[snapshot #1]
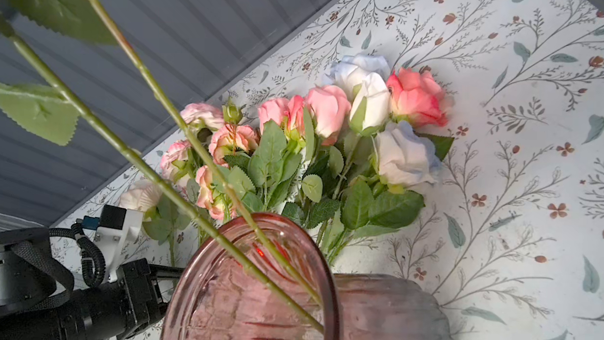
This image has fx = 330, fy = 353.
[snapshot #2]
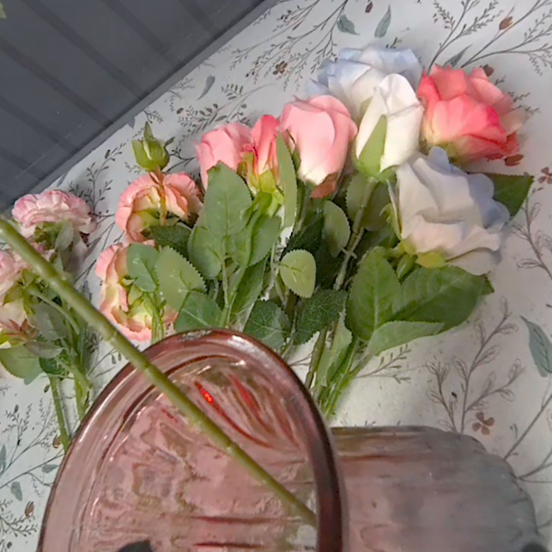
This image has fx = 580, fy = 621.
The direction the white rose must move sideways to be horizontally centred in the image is left.
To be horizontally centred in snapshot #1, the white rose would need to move left.
